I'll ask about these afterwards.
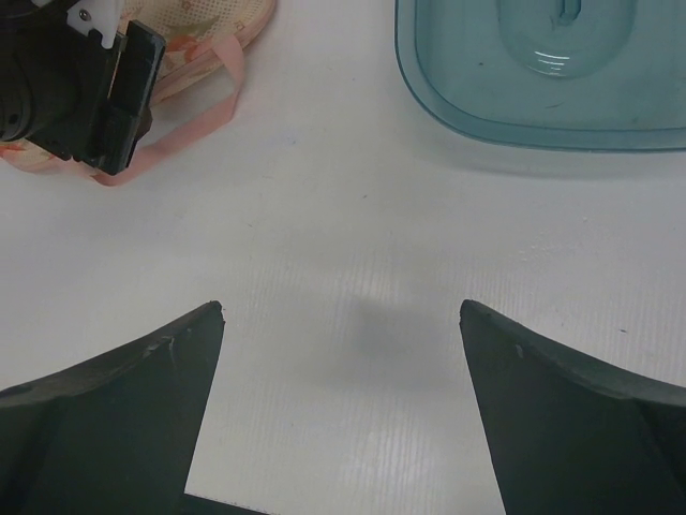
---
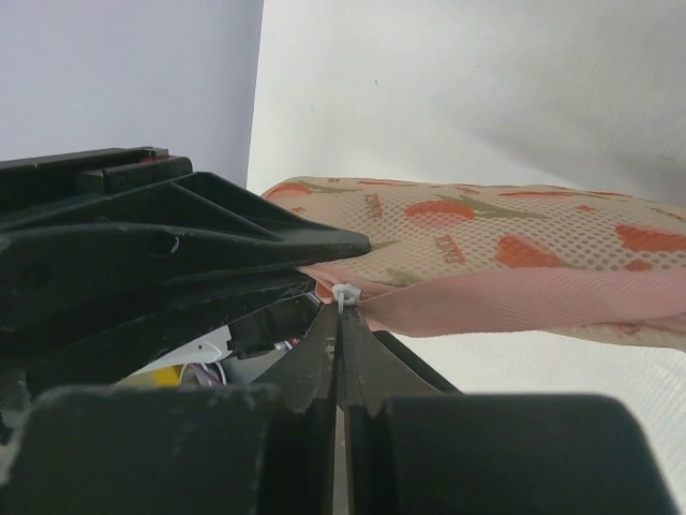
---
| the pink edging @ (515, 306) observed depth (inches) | 6 |
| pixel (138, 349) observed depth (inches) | 5 |
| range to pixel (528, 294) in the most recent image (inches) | 6 |
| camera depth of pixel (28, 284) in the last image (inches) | 4 |
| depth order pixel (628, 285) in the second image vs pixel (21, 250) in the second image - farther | pixel (628, 285) in the second image |
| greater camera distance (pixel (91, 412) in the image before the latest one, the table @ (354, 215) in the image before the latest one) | table @ (354, 215) in the image before the latest one |
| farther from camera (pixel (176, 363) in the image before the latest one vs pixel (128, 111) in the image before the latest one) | pixel (128, 111) in the image before the latest one |
